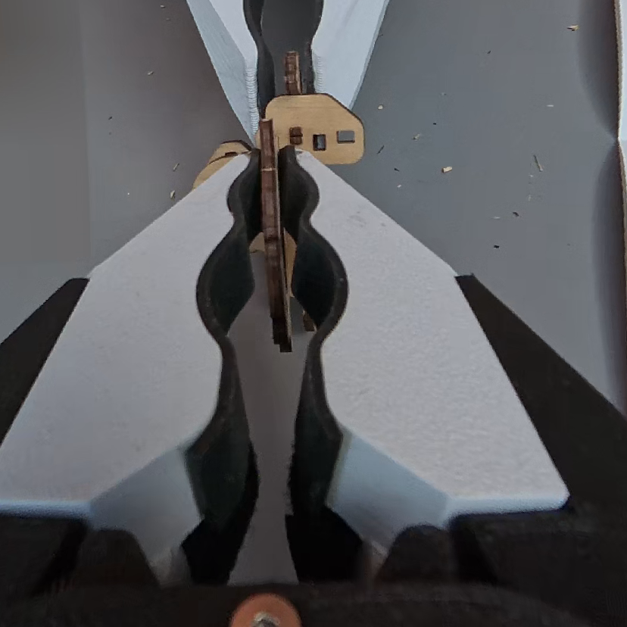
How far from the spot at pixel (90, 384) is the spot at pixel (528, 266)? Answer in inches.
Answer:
around 5.2 in
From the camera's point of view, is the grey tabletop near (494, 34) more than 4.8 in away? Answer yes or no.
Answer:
yes
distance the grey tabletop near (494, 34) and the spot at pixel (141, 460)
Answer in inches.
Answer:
around 7.9 in
